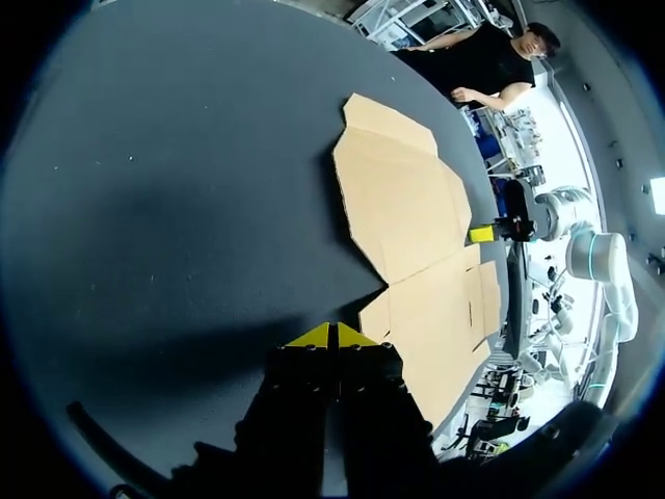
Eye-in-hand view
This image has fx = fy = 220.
Where along the depth axis is the spot at 271,187, counting from the camera? A rough figure will do. -> 12 centimeters
Depth reading at the spot at 413,254? A rough figure will do. -> 19 centimeters
Between the spot at 324,261 and the spot at 474,381, which is at greater depth? -> The spot at 474,381
What's the 3D distance the spot at 224,285 to the spot at 413,254? A rough figure will do. -> 16 centimeters
From the camera, how far is the spot at 224,285? A rough figure will do. -> 10 centimeters
Okay, how far behind the spot at 280,220 does the spot at 513,218 sit? A rough figure will do. -> 17 centimeters
How much is the distance from the spot at 513,218 to the spot at 271,187? A rough figure will do. -> 39 centimeters
